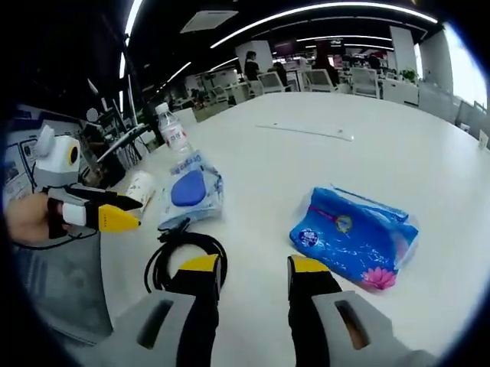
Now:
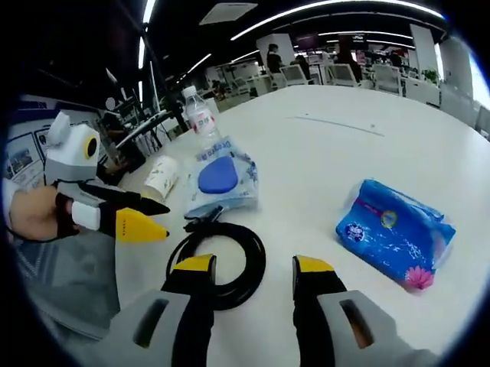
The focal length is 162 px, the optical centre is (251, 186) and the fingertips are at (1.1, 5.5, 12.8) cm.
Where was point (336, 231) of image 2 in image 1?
[290, 237]
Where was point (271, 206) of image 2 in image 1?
[235, 216]
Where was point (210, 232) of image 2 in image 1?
[181, 241]
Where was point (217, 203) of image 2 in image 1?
[185, 215]
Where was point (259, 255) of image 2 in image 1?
[224, 261]
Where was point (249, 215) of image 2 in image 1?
[214, 225]
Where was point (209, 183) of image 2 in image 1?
[180, 196]
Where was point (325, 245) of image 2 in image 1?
[281, 250]
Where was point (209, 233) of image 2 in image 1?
[180, 243]
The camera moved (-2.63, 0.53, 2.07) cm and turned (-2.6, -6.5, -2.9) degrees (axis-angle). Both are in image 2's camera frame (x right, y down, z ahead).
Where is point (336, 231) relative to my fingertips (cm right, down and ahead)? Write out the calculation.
Same point in image 1: (290, 237)
Lens distortion: too large to triangulate
Depth ≈ 14.0 cm
Right of the camera ≈ 8.4 cm
Down from the camera ≈ 4.5 cm
From the fingertips = (right, down, depth) - fingertips = (8.4, 4.5, 14.0) - (1.1, 5.5, 12.8) = (7.3, -1.0, 1.2) cm
Between the fingers? no
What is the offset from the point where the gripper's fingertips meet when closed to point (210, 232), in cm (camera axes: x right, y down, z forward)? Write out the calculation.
Same point in image 1: (181, 241)
Lens distortion: too large to triangulate
Depth ≈ 18.7 cm
Right of the camera ≈ -5.0 cm
Down from the camera ≈ 5.6 cm
From the fingertips = (right, down, depth) - fingertips = (-5.0, 5.6, 18.7) - (1.1, 5.5, 12.8) = (-6.1, 0.1, 5.9) cm
Between the fingers? no
